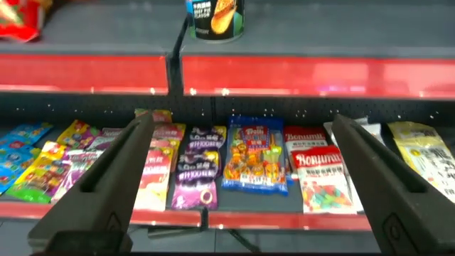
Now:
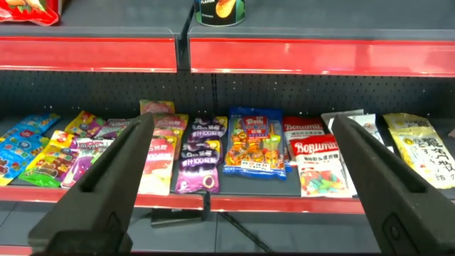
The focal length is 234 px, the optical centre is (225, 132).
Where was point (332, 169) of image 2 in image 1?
[336, 183]
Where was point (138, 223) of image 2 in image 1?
[136, 233]
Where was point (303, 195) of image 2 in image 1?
[305, 211]
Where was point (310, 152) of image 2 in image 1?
[312, 165]
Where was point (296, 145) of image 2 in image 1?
[297, 157]
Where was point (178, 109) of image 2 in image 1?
[175, 117]
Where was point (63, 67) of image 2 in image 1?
[43, 88]
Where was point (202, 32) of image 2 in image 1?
[196, 50]
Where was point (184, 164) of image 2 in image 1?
[181, 177]
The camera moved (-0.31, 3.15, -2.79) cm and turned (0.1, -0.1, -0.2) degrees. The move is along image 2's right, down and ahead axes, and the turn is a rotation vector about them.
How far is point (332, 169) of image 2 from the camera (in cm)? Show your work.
Match in image 1: (336, 183)
Lens distortion: small
Without the rotation = (336, 183) rotated by (-0.1, 0.1, 0.2) degrees = (336, 184)
Disparity in y = 184 - 169 = 15 px
Pixels from centre = 184 - 132 = 52 px
Depth = (focal length * move down - pixels from centre * move ahead) / disparity = (234 * 3.15 - 52 * (-2.79)) / 15 = (737.1 - (-145.08)) / 15 = 882.18 / 15 = 58.8 cm
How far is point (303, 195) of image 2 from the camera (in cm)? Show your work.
Match in image 1: (305, 211)
Lens distortion: small
Without the rotation = (305, 211) rotated by (-0.1, 0.1, 0.2) degrees = (305, 212)
Disparity in y = 212 - 195 = 17 px
Pixels from centre = 212 - 132 = 80 px
Depth = (focal length * move down - pixels from centre * move ahead) / disparity = (234 * 3.15 - 80 * (-2.79)) / 17 = (737.1 - (-223.2)) / 17 = 960.3 / 17 = 56.5 cm
